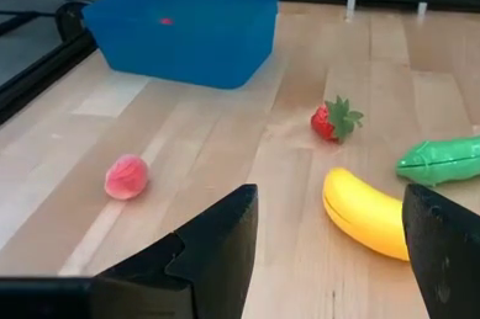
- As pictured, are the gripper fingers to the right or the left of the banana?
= left
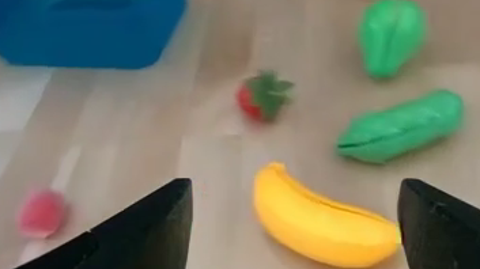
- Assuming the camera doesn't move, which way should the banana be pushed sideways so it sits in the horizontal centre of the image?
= left
